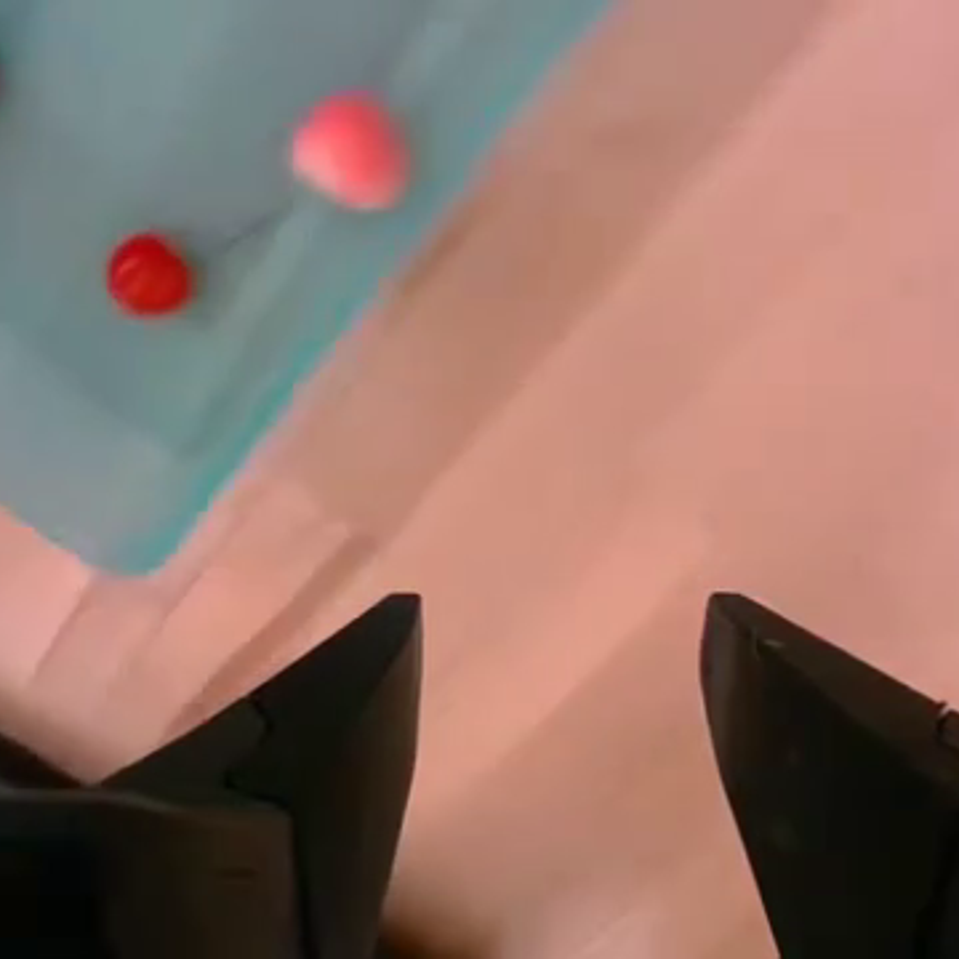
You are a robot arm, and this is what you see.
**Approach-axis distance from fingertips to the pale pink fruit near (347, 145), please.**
Looks like 17.8 centimeters.

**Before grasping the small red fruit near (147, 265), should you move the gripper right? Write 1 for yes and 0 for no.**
0

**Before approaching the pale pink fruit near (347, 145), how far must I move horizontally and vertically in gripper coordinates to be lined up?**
Move 4.7 centimeters left and 6.5 centimeters up.

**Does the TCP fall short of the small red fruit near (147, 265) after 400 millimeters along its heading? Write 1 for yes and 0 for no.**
0

